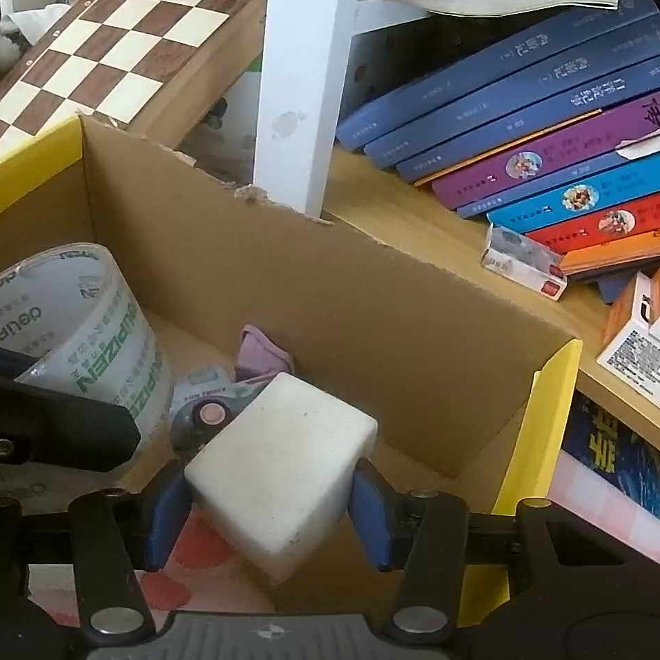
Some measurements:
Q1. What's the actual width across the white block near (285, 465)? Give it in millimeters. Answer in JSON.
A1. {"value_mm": 51}

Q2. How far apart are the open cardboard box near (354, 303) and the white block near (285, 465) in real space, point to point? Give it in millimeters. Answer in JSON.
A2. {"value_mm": 88}

